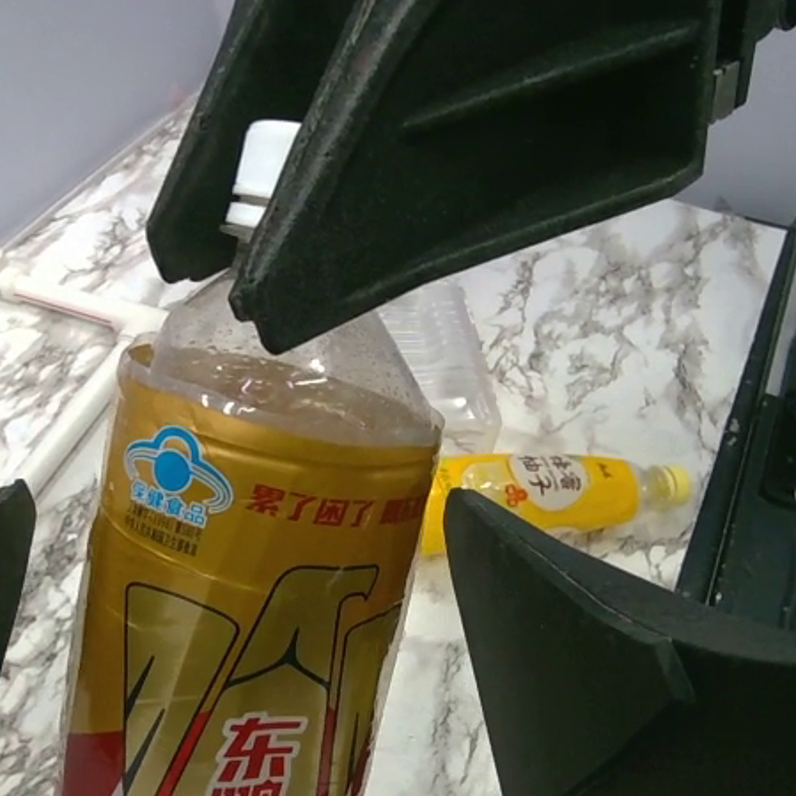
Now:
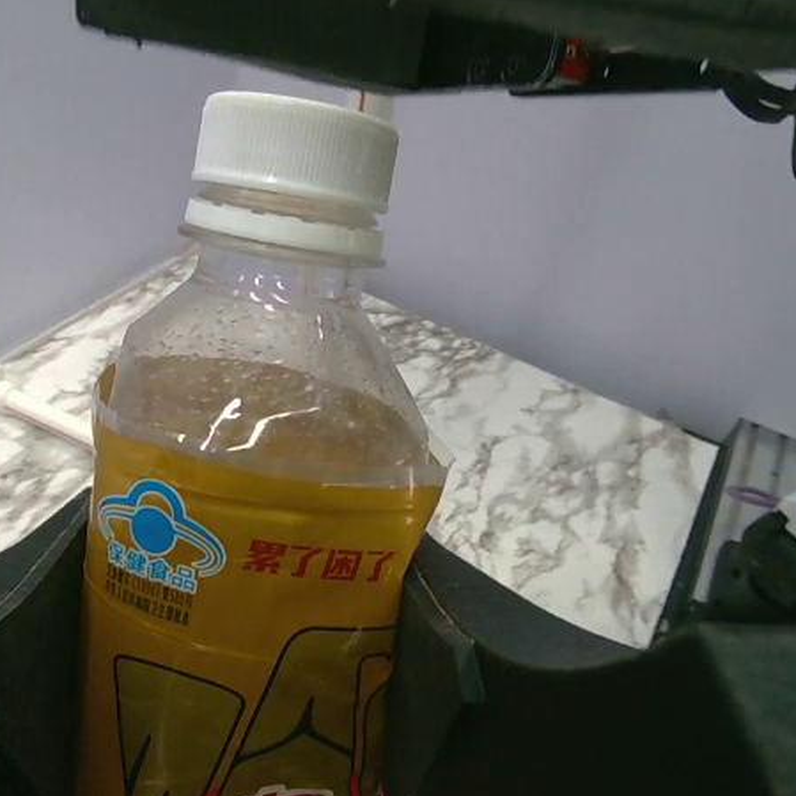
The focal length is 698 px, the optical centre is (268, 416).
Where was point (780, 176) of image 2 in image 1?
out of view
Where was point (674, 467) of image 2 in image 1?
[737, 258]
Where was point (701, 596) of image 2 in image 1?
[773, 390]
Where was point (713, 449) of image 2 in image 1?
[781, 234]
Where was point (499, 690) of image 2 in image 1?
on the gripper
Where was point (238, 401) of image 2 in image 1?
moved
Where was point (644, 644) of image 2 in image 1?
[714, 445]
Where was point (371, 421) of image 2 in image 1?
moved
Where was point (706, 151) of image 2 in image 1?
out of view
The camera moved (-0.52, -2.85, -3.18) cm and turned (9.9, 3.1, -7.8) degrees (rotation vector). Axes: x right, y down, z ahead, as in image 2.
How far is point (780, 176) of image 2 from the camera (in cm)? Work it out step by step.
In image 1: out of view, so can't triangulate
Depth by eye ≈ 66.4 cm
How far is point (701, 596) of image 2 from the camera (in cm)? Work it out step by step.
In image 1: (773, 390)
Lens distortion: too large to triangulate
Depth by eye ≈ 62.1 cm
